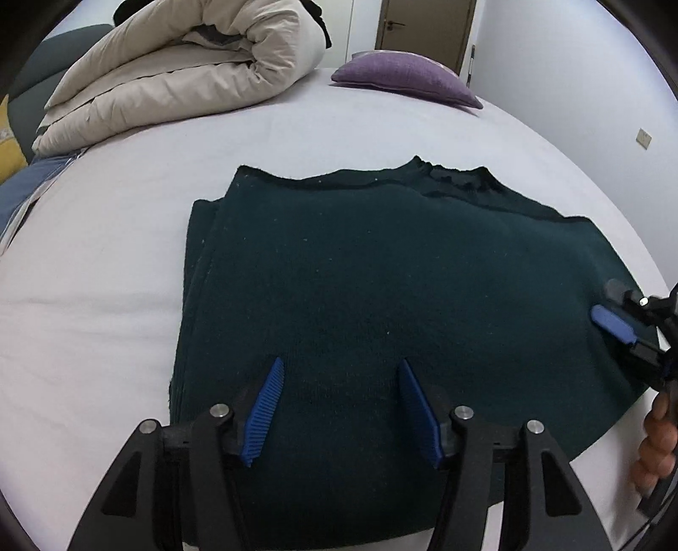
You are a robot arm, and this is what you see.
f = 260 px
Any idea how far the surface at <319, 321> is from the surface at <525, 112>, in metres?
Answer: about 2.267m
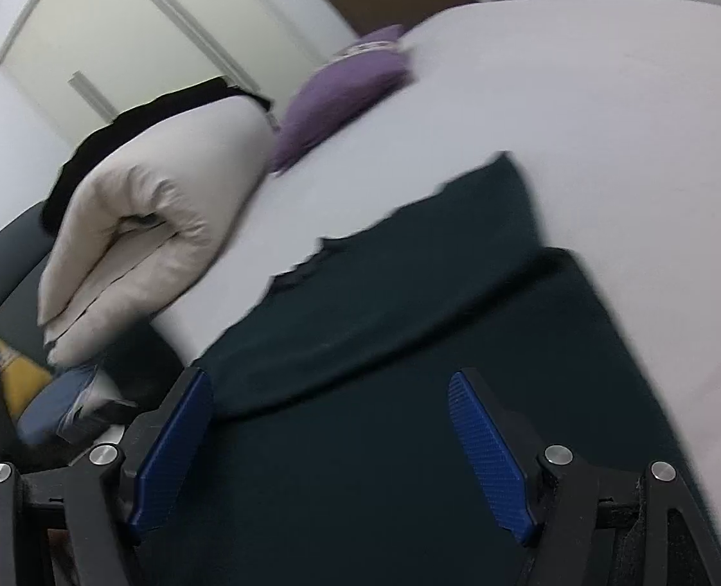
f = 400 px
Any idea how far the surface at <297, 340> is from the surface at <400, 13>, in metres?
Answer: about 2.751m
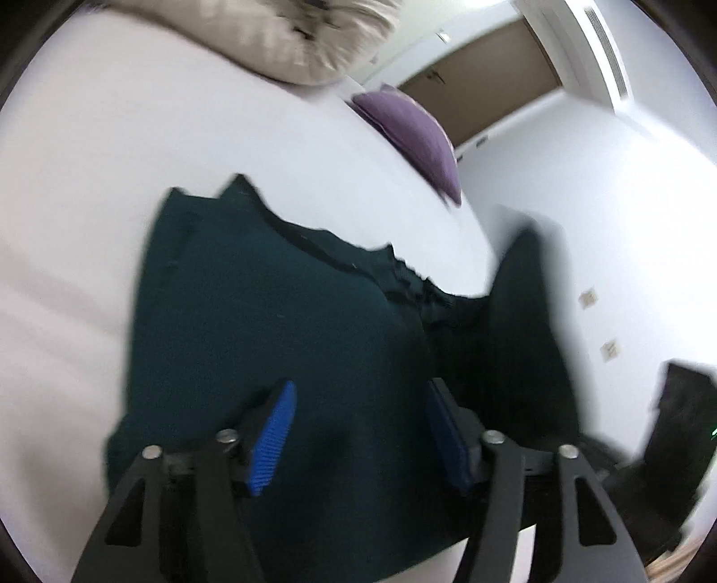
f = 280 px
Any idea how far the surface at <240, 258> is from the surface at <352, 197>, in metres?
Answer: about 0.210m
